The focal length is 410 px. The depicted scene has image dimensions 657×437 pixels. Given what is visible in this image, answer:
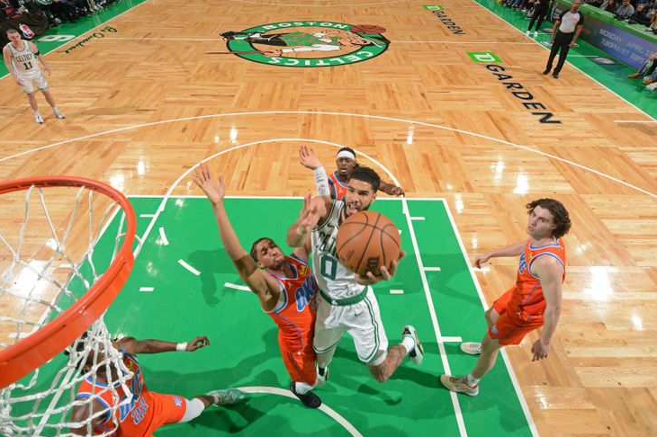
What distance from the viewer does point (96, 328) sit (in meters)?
2.39

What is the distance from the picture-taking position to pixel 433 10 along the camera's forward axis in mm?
16576

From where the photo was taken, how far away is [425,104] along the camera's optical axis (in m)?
8.76

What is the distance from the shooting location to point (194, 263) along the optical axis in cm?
486

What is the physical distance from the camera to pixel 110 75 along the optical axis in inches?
388

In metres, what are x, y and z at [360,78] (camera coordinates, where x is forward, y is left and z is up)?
(9.99, -0.78, 3.43)

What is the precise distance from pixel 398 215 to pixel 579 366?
8.74 ft

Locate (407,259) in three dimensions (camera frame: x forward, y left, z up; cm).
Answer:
(497, -95, -49)

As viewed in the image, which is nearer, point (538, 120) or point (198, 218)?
point (198, 218)

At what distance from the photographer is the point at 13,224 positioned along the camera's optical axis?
5377mm

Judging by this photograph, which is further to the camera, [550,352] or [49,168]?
[49,168]

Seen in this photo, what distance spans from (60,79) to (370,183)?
32.4 feet

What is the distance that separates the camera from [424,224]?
18.1ft

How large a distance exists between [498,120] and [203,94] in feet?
20.5

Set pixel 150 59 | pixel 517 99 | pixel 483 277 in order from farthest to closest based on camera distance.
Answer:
pixel 150 59
pixel 517 99
pixel 483 277

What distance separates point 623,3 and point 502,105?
7760 mm

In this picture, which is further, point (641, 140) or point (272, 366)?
point (641, 140)

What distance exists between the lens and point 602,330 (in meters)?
4.21

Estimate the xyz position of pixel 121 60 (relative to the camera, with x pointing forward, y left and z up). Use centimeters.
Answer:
(1079, 549, 420)

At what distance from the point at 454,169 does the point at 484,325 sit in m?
3.16

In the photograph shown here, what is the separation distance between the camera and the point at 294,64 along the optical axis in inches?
428

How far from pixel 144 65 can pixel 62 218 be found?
6508 mm

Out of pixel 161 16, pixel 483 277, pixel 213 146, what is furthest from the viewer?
pixel 161 16
